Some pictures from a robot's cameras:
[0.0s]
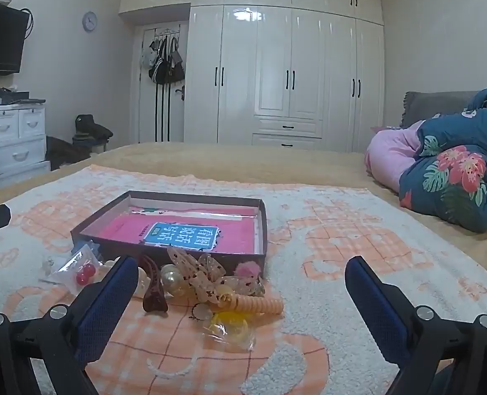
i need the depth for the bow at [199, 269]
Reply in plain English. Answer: The bow at [199, 269] appears at a camera distance of 27.5 cm.
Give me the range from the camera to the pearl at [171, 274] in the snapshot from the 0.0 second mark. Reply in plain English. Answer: The camera's distance to the pearl at [171, 274] in the snapshot from the 0.0 second mark comes out to 28.4 cm.
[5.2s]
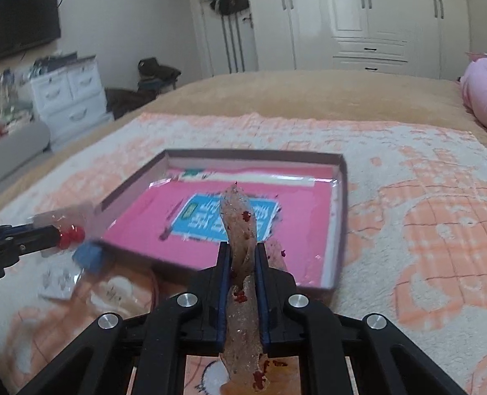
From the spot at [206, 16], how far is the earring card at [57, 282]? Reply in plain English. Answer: The segment joining the spot at [206, 16] and the earring card at [57, 282] has a length of 358.8 cm.
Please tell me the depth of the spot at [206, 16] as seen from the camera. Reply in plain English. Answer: The spot at [206, 16] is at a depth of 276.6 cm.
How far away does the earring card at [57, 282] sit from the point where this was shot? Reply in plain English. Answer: The earring card at [57, 282] appears at a camera distance of 22.3 cm.
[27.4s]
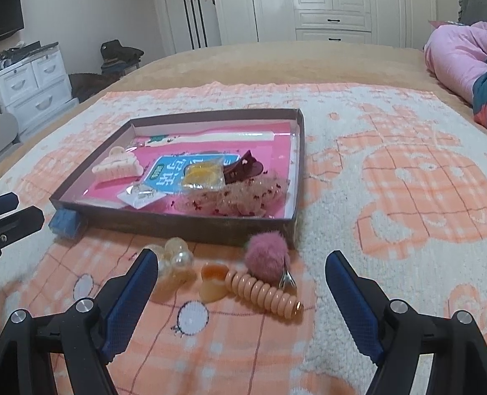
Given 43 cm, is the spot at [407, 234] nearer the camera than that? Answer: Yes.
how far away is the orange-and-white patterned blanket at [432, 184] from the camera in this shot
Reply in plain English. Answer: The camera is separated from the orange-and-white patterned blanket at [432, 184] by 24.9 cm.
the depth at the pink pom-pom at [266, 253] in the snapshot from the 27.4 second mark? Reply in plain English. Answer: From the lens, the pink pom-pom at [266, 253] in the snapshot from the 27.4 second mark is about 18.3 cm away.
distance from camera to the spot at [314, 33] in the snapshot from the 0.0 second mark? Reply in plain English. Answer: The camera is separated from the spot at [314, 33] in the snapshot from the 0.0 second mark by 242.9 cm.
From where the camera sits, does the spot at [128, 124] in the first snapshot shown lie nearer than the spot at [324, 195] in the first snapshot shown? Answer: No.
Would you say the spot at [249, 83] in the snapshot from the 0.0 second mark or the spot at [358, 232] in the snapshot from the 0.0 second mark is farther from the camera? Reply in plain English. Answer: Between the spot at [249, 83] in the snapshot from the 0.0 second mark and the spot at [358, 232] in the snapshot from the 0.0 second mark, the more distant from the lens is the spot at [249, 83] in the snapshot from the 0.0 second mark.
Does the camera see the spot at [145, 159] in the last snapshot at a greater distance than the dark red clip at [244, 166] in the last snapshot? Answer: Yes.
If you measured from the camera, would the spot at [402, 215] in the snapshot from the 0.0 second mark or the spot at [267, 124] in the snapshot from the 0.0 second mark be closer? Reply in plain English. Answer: In the depth comparison of the spot at [402, 215] in the snapshot from the 0.0 second mark and the spot at [267, 124] in the snapshot from the 0.0 second mark, the closer one is the spot at [402, 215] in the snapshot from the 0.0 second mark.
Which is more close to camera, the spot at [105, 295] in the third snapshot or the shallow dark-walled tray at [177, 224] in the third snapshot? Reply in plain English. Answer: The spot at [105, 295] in the third snapshot and the shallow dark-walled tray at [177, 224] in the third snapshot differ in depth, and the closer of them is the spot at [105, 295] in the third snapshot.
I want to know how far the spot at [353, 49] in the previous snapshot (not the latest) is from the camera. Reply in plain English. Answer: From where the picture was taken, the spot at [353, 49] in the previous snapshot (not the latest) is about 205.7 cm away.
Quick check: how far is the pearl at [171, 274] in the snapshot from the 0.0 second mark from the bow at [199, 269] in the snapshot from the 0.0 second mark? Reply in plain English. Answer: Going straight from the pearl at [171, 274] in the snapshot from the 0.0 second mark to the bow at [199, 269] in the snapshot from the 0.0 second mark covers 3.7 cm.
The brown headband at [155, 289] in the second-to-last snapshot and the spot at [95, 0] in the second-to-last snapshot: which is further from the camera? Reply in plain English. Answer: Between the brown headband at [155, 289] in the second-to-last snapshot and the spot at [95, 0] in the second-to-last snapshot, the greater distance from the camera belongs to the spot at [95, 0] in the second-to-last snapshot.
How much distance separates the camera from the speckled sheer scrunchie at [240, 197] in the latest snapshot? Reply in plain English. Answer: The z-distance from the camera to the speckled sheer scrunchie at [240, 197] in the latest snapshot is 21.8 cm.
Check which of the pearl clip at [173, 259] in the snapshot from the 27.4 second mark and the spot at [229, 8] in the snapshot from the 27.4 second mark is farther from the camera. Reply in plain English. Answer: Given the pearl clip at [173, 259] in the snapshot from the 27.4 second mark and the spot at [229, 8] in the snapshot from the 27.4 second mark, the farther one from the lens is the spot at [229, 8] in the snapshot from the 27.4 second mark.
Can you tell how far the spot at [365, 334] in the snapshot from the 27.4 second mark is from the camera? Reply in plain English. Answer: The z-distance from the camera to the spot at [365, 334] in the snapshot from the 27.4 second mark is 7.1 cm.
